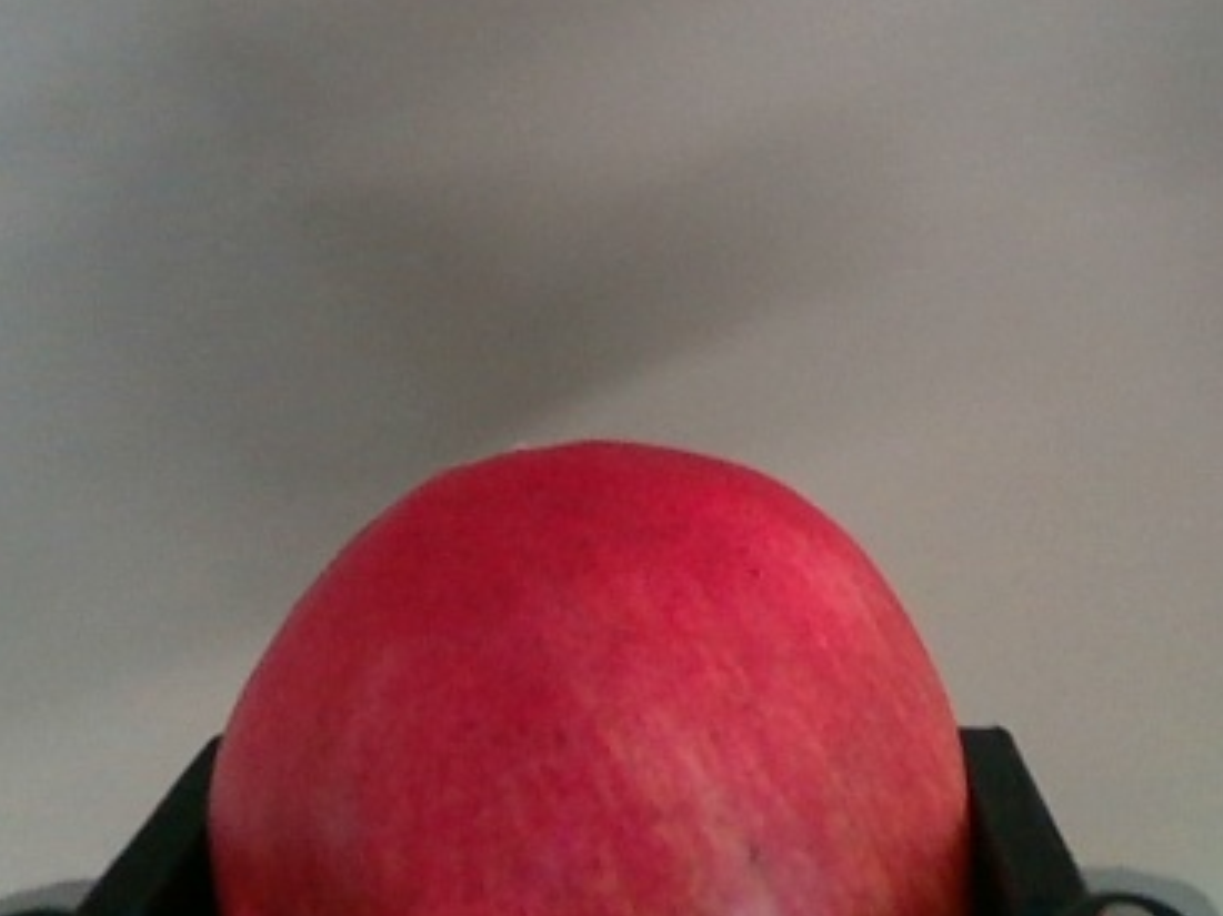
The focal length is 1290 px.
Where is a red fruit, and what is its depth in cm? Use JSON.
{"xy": [591, 794], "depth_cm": 10.1}
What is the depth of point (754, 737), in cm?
10.7
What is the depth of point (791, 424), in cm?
31.0
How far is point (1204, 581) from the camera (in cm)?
34.3
